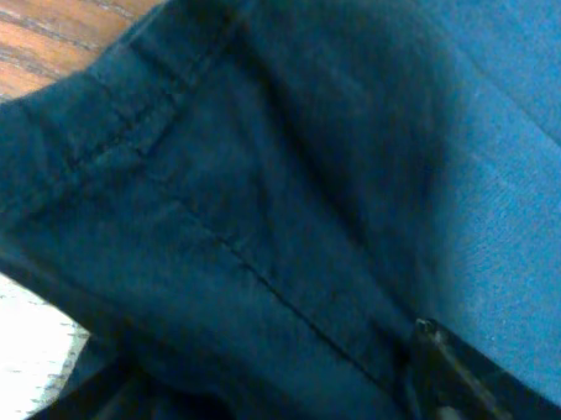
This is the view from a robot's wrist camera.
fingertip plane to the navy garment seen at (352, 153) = 52mm
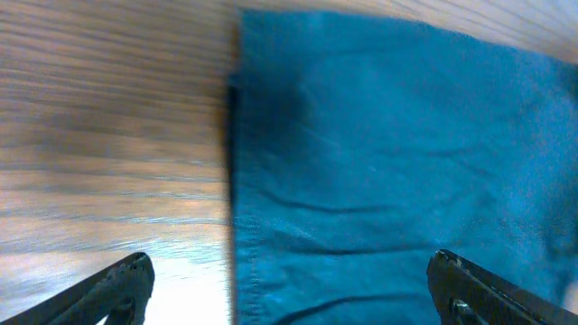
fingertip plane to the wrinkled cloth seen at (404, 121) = 170mm
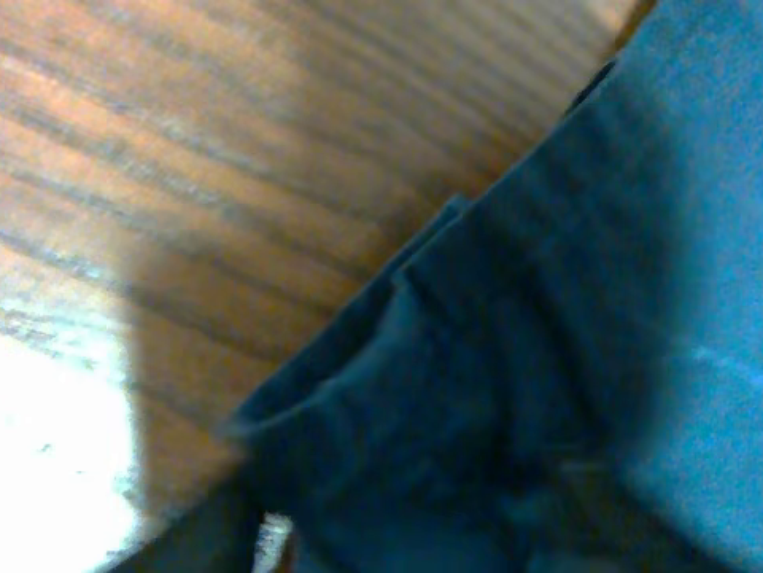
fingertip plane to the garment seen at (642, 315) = 38mm
